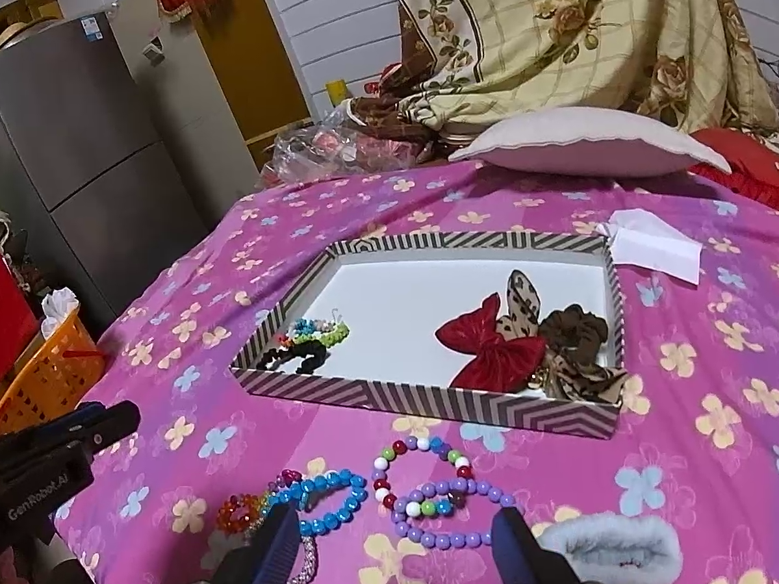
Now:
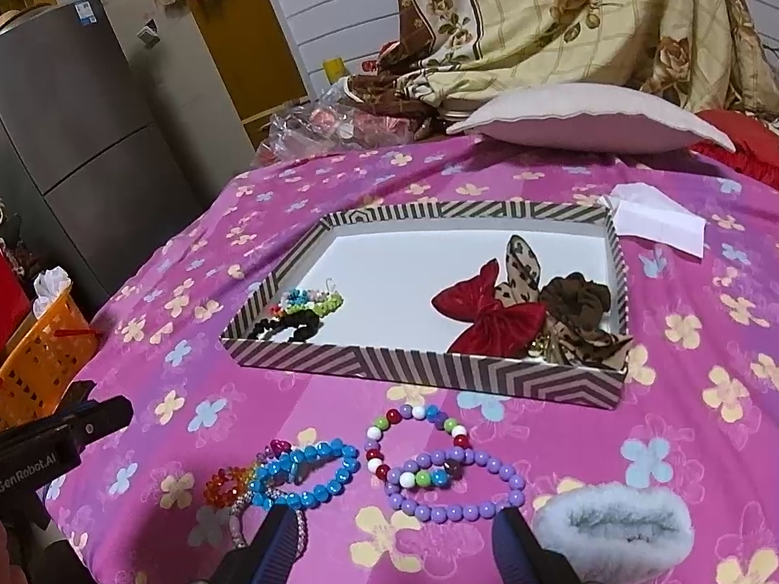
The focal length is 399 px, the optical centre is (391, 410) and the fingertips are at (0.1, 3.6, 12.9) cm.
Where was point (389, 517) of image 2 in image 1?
[396, 544]
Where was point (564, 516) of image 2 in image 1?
[560, 544]
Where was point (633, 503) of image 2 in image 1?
[624, 531]
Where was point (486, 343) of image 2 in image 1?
[487, 377]
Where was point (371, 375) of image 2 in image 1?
[378, 406]
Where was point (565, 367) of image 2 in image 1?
[563, 401]
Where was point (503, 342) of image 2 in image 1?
[504, 376]
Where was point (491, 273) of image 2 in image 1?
[493, 307]
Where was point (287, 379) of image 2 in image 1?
[296, 409]
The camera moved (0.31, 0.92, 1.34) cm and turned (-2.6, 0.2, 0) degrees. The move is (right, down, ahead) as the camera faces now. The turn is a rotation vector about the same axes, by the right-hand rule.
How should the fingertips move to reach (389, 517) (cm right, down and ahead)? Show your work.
Match in image 1: (396, 544)
Lens distortion: small
With the camera's turn undone = (396, 544) rotated by (2.6, -0.2, 0) degrees = (395, 524)
Disparity in y = 524 - 517 = 7 px, too small to triangulate
Depth by eye ≈ 23.3 cm
Right of the camera ≈ -0.1 cm
Down from the camera ≈ 6.4 cm
Offset = (right, down, depth) - fingertips = (-0.1, 6.4, 23.3) - (0.1, 3.6, 12.9) = (-0.2, 2.8, 10.4) cm
Between the fingers? no
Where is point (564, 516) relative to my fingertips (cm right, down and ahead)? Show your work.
Match in image 1: (560, 544)
Lens distortion: too large to triangulate
Depth by eye ≈ 15.8 cm
Right of the camera ≈ 7.6 cm
Down from the camera ≈ 4.6 cm
Offset = (right, down, depth) - fingertips = (7.6, 4.6, 15.8) - (0.1, 3.6, 12.9) = (7.5, 1.0, 2.9) cm
Between the fingers? no
